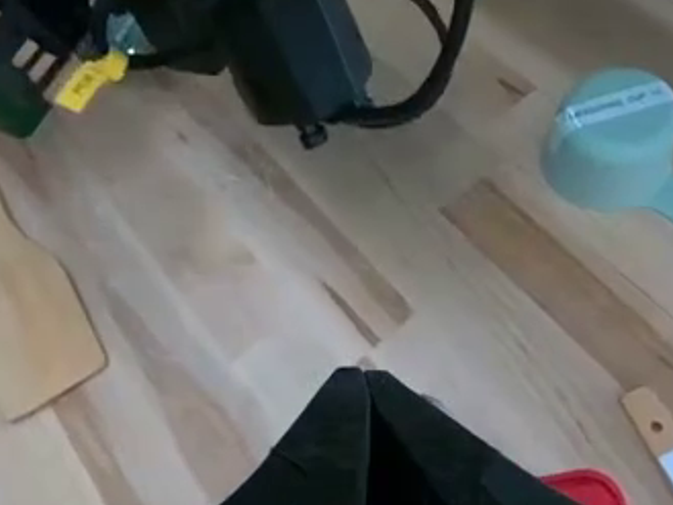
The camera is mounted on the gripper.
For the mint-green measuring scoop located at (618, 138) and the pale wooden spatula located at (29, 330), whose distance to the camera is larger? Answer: It would be the pale wooden spatula.
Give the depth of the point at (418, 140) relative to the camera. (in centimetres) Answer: The point at (418, 140) sits about 36.7 centimetres away.
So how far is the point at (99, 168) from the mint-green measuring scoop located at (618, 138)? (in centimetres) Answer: It comes to 28.7 centimetres.
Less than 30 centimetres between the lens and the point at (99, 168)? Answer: no
